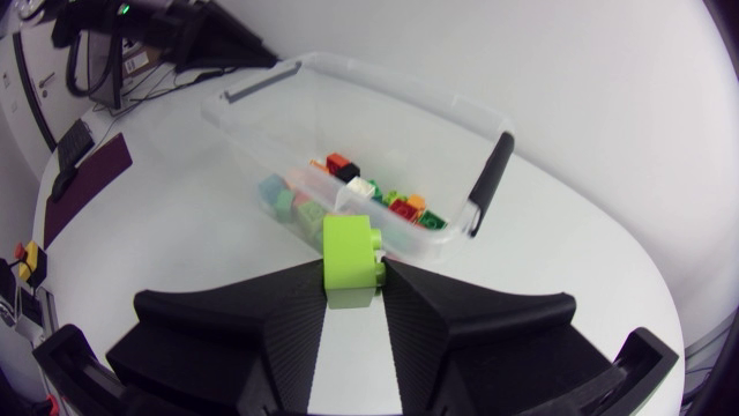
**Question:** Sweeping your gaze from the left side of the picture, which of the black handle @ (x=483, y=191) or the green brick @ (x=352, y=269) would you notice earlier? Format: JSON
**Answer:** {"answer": "the green brick"}

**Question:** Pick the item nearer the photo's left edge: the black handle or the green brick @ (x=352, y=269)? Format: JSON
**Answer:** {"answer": "the green brick"}

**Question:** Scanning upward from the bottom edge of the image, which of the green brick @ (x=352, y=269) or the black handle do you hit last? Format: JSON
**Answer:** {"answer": "the black handle"}

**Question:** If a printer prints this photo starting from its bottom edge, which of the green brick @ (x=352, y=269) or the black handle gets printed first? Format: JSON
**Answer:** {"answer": "the green brick"}

